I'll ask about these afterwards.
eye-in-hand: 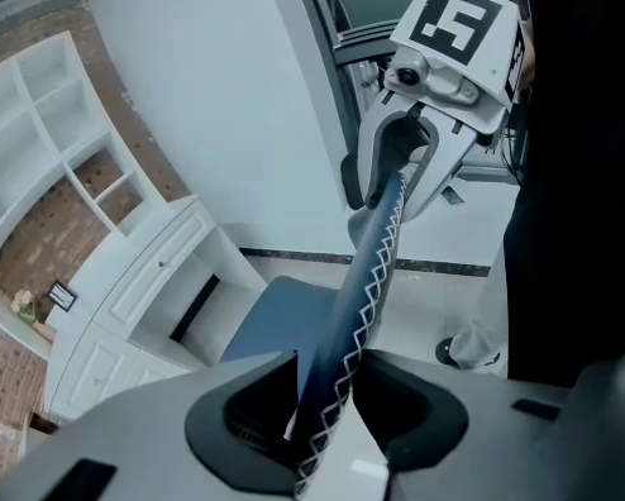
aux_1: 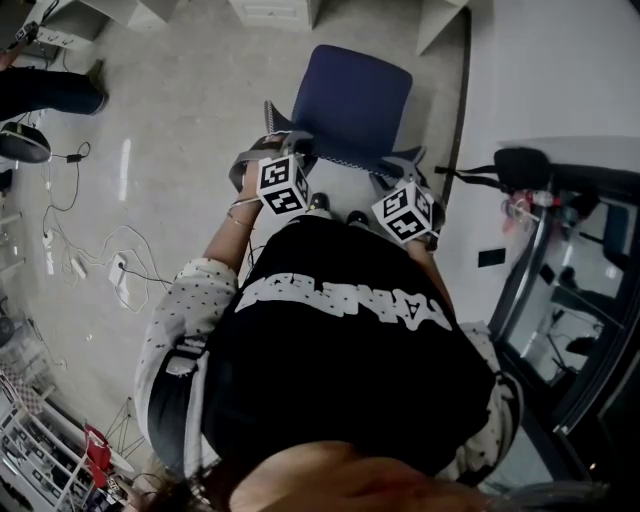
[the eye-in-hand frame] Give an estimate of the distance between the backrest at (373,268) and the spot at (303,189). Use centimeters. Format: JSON {"answer_cm": 85.9}
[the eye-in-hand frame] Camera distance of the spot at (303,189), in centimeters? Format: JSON {"answer_cm": 91.0}
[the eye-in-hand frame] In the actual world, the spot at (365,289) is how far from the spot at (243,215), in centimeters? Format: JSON {"answer_cm": 128.9}
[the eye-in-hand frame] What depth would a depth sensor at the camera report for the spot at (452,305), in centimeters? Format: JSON {"answer_cm": 78.8}
